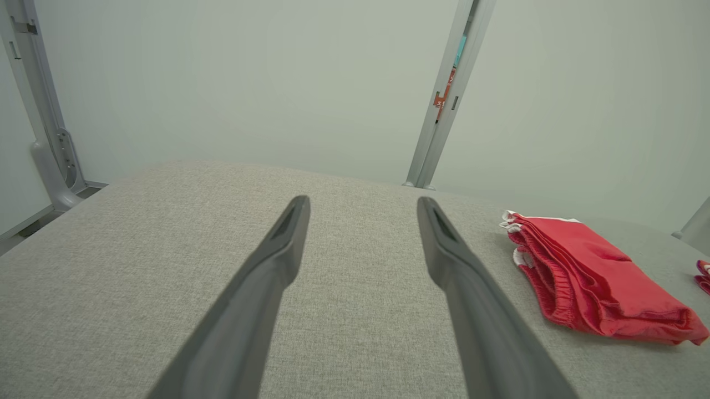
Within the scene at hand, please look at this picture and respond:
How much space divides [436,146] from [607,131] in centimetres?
47.5

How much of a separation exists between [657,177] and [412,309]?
3.473 feet

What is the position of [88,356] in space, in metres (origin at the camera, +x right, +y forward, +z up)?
(-0.178, 0.169, -0.111)

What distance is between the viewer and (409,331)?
22.5 cm

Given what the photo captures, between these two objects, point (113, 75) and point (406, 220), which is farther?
point (113, 75)

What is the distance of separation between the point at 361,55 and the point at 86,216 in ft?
1.924

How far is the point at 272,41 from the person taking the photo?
0.625 meters

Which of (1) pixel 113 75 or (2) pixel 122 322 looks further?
(1) pixel 113 75

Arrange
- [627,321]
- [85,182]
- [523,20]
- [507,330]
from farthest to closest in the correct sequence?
[85,182], [523,20], [627,321], [507,330]

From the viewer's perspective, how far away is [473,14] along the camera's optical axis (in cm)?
61.0

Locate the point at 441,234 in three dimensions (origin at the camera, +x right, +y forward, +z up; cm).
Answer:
(2.8, 8.6, -1.4)

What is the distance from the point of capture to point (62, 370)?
159 millimetres

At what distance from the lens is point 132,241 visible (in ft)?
0.859

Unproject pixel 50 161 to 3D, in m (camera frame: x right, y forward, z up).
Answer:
(-0.751, 0.631, 0.071)

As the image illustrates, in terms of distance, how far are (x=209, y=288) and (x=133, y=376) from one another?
0.075 m

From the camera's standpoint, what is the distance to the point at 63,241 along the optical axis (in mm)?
252

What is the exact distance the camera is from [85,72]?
649mm

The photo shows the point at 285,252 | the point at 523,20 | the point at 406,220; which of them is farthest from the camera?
the point at 523,20

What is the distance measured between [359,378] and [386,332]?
4.2 cm

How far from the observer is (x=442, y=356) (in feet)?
0.693

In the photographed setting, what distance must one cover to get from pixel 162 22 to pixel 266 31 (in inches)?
9.42

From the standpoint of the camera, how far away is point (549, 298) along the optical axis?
0.267m

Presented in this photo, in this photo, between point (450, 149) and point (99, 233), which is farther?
point (450, 149)
